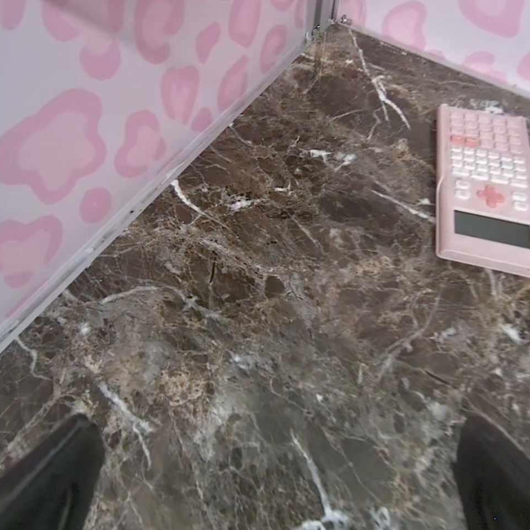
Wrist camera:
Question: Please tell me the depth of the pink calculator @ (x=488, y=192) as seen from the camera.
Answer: Looks like 12.3 inches.

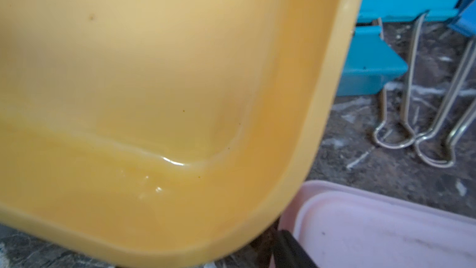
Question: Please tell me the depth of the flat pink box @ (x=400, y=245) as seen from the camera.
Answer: Looks like 3.5 inches.

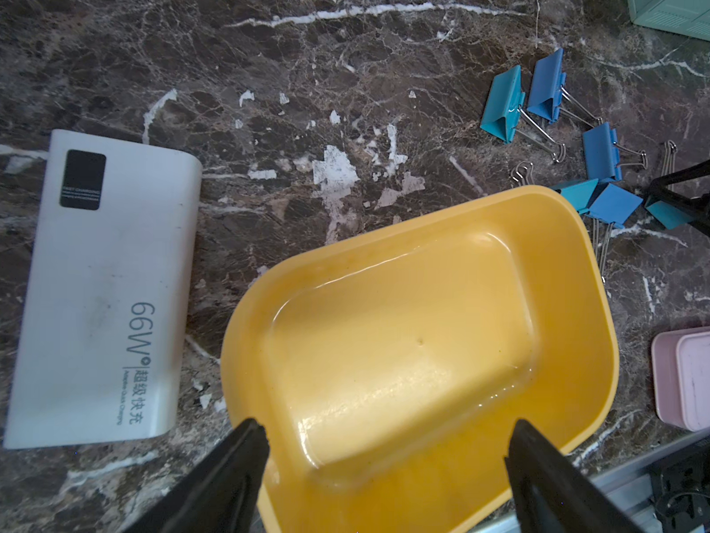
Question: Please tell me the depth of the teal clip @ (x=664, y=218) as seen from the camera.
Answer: Looks like 12.6 inches.

